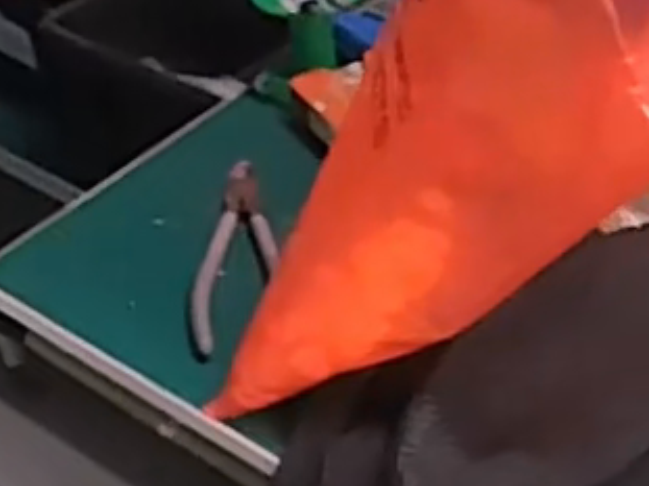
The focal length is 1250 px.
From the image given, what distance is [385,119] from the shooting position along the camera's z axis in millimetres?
537

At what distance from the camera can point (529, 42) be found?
0.48 metres

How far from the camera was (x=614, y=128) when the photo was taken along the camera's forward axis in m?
0.45

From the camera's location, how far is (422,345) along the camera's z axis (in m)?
0.55

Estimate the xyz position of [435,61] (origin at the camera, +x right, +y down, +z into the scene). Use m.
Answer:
(0.046, -0.076, 0.519)

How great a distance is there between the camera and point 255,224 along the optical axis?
2.297 ft

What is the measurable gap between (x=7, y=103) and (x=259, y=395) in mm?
819

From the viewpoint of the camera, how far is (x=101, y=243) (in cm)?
71.3

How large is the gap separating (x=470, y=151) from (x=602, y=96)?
6.7cm

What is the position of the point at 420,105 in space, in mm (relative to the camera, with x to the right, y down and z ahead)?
(40, -58, 520)

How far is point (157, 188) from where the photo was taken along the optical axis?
738mm

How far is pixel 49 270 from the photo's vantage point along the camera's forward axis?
27.59 inches

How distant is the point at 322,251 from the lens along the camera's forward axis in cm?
59.0

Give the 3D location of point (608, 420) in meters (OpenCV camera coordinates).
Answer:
(0.124, 0.078, 0.539)

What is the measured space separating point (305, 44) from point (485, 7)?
0.960ft
